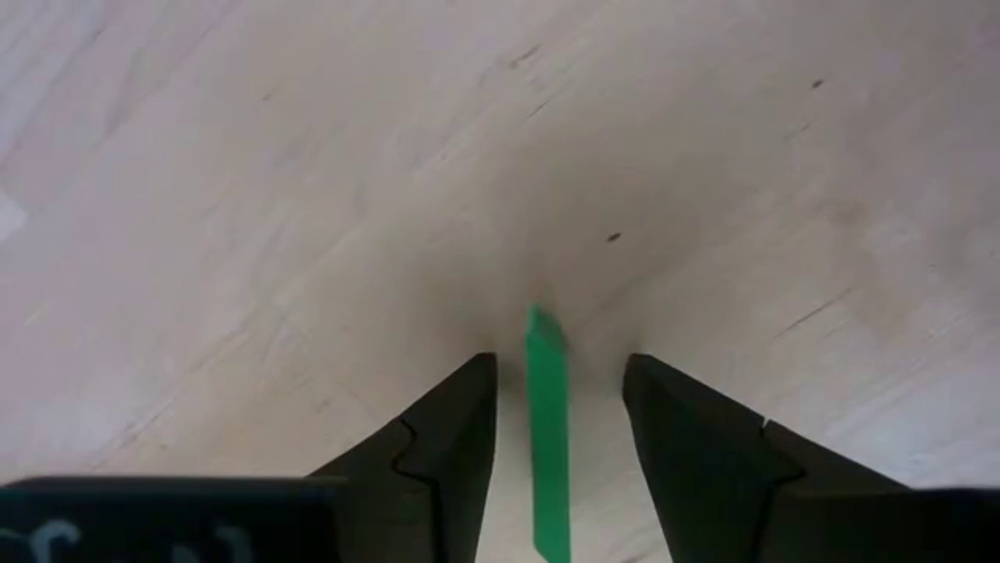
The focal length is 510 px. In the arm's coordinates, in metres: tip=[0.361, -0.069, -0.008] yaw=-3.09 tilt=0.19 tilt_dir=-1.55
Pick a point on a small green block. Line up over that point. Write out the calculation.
Small green block: pixel (547, 441)
Where the gripper would land: (551, 375)
Error right in the picture ≈ -0.002 m
Error up in the picture ≈ -0.013 m
Picture right, in the arm's axes = (cos(yaw), sin(yaw)) = (cos(-3.09), sin(-3.09)) = (-0.999, -0.052)
Picture up, in the arm's axes = (-sin(yaw), cos(yaw)) = (0.052, -0.999)
Move = error right × picture right + error up × picture up = -0.002 × (-0.999, -0.052) + (-0.013) × (0.052, -0.999) = (0.001, 0.013) m
Goal = tip + move = (0.361, -0.069) + (0.001, 0.013) = (0.362, -0.056) m
Length of the move = √(0.001² + 0.013²) = 0.013 m
Already lined up (within 0.02 m)? 0.013 < 0.02, so yes
